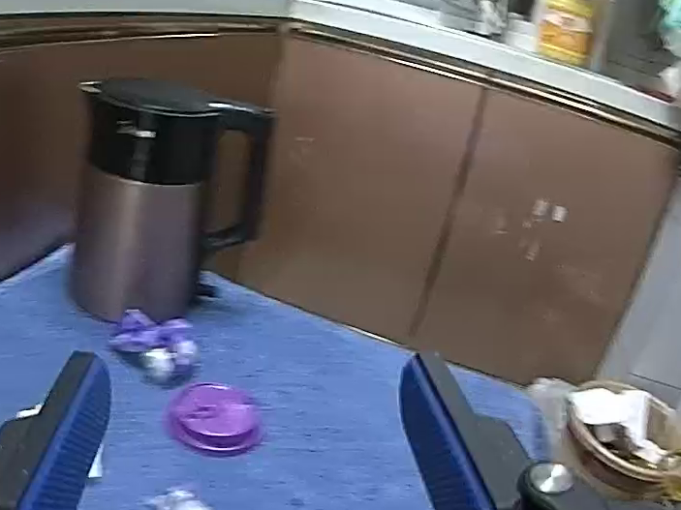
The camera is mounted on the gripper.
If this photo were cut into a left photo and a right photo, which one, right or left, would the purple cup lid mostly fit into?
Left.
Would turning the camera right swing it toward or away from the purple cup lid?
Away from.
